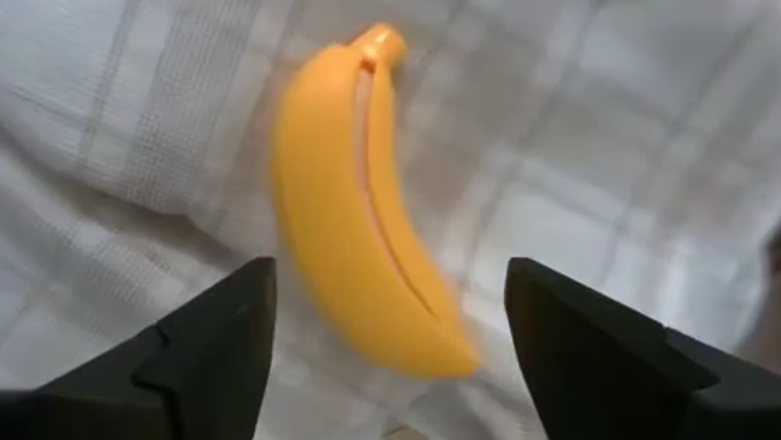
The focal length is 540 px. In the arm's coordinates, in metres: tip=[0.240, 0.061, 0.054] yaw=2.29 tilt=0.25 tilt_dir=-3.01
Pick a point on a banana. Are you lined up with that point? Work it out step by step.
Banana: pixel (380, 294)
Going straight down, the gripper lands at: (382, 259)
Gap right in the picture: about 0.000 m
Gap up in the picture: about -0.009 m
Picture right, in the arm's axes = (cos(yaw), sin(yaw)) = (cos(2.29), sin(2.29)) = (-0.659, 0.752)
Picture up, in the arm's axes = (-sin(yaw), cos(yaw)) = (-0.752, -0.659)
Move = gap right * picture right + gap up * picture up = 0.000 * (-0.659, 0.752) + (-0.009) * (-0.752, -0.659) = (0.007, 0.006) m
New position = tip + move = (0.240, 0.061) + (0.007, 0.006) = (0.247, 0.067) m
Distance to move = sqrt(0.007^2 + 0.006^2) = 0.009 m
Lined up (within 0.02 m)? 0.009 < 0.02, so yes
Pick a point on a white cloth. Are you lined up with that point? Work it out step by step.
White cloth: pixel (72, 30)
Going straight down, the gripper lands at: (382, 259)
Gap right in the picture: about -0.073 m
Gap up in the picture: about 0.055 m
Picture right, in the arm's axes = (cos(yaw), sin(yaw)) = (cos(2.29), sin(2.29)) = (-0.659, 0.752)
Picture up, in the arm's axes = (-sin(yaw), cos(yaw)) = (-0.752, -0.659)
Move = gap right * picture right + gap up * picture up = -0.073 * (-0.659, 0.752) + 0.055 * (-0.752, -0.659) = (0.007, -0.091) m
New position = tip + move = (0.240, 0.061) + (0.007, -0.091) = (0.247, -0.030) m
Distance to move = sqrt(0.007^2 + (-0.091)^2) = 0.091 m
Lined up (within 0.02 m)? 0.091 >= 0.02, so no
